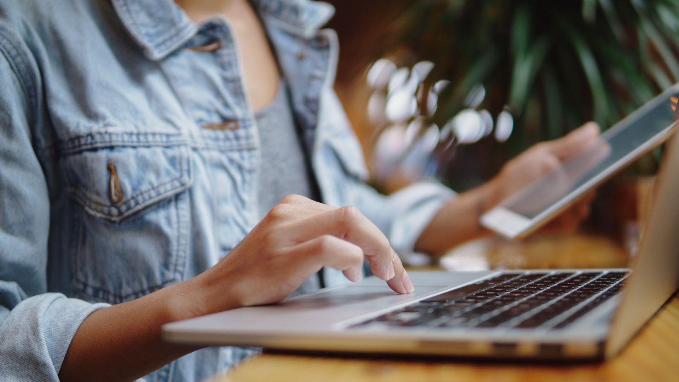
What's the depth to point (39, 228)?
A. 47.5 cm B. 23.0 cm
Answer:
A. 47.5 cm
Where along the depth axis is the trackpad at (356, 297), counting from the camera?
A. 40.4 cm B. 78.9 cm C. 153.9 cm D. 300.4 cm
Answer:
A. 40.4 cm
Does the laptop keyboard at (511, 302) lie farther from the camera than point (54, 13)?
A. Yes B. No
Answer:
B. No
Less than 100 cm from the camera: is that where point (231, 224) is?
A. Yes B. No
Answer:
A. Yes
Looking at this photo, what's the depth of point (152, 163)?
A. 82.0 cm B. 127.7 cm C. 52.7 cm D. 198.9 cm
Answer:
C. 52.7 cm
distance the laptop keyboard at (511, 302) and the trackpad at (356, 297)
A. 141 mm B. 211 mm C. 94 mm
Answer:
C. 94 mm
